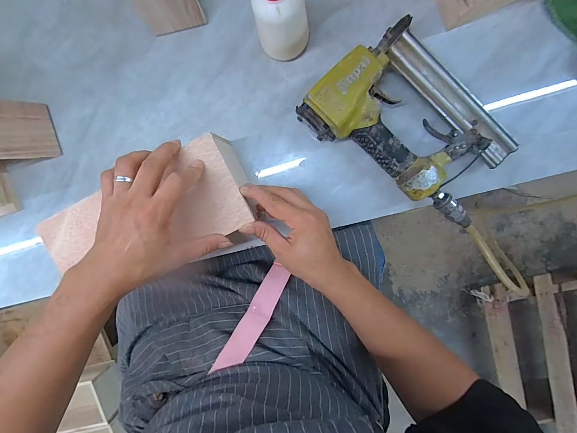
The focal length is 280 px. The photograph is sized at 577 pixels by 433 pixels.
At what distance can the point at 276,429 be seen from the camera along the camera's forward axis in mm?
207

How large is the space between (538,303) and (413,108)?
1056mm

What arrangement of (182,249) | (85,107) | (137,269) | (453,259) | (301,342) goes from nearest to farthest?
(137,269)
(182,249)
(301,342)
(85,107)
(453,259)

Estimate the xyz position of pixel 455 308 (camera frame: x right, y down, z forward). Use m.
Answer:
(0.658, 0.361, 1.104)

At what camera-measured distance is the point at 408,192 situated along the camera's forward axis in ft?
1.159

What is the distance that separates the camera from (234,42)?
1.257 ft

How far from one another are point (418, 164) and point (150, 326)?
42.5 centimetres

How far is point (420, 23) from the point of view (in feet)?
1.190

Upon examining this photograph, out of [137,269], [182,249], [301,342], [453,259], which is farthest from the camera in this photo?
[453,259]

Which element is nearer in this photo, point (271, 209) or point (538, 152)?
point (271, 209)

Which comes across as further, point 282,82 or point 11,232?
point 11,232

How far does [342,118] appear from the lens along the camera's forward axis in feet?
1.075

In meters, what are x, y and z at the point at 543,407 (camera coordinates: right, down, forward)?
(0.941, 0.706, 1.031)

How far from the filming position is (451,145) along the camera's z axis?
0.349 m

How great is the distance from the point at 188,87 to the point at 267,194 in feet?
0.680

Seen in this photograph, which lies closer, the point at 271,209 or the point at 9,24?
the point at 271,209

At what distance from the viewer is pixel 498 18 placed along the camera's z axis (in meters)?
0.354

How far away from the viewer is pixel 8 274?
460 millimetres

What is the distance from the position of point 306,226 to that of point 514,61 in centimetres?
34.6

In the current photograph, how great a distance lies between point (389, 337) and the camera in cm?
31.4

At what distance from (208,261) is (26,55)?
0.391 meters

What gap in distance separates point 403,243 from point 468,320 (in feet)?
1.350

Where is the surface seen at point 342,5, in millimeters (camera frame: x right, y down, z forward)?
(70, -275, 369)
